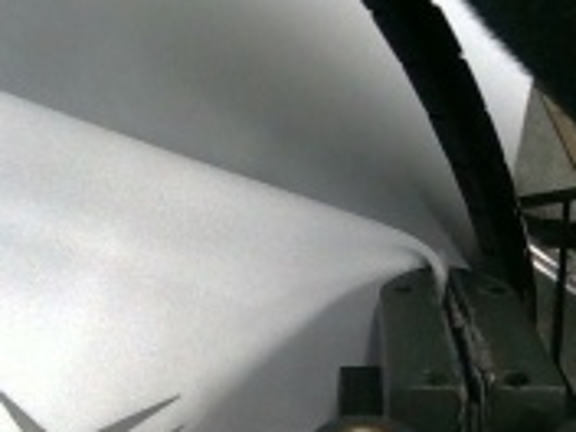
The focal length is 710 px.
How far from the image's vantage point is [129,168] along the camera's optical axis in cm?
11.5

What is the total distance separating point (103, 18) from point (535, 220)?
48.17 inches

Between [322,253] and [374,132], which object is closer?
[322,253]

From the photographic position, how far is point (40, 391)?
0.10m

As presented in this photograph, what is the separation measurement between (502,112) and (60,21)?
0.12 meters

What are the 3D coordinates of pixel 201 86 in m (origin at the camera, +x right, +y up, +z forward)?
(-0.016, 0.024, 0.141)

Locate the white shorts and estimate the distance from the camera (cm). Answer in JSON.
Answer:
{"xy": [14, 286], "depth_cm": 10.0}

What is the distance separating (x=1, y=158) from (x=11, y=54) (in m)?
0.02

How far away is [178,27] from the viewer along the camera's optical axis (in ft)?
0.47

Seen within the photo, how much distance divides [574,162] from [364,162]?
1228 mm

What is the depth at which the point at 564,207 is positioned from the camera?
3.863 ft

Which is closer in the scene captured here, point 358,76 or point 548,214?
point 358,76

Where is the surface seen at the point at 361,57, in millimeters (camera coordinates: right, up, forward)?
(18, 38, 175)

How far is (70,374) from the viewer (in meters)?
0.10

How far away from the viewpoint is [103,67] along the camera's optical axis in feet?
0.41

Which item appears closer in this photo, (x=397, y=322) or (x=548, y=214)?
(x=397, y=322)

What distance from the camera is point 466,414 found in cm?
8.0

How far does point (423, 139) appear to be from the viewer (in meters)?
0.17

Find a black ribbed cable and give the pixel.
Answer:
[430,73]
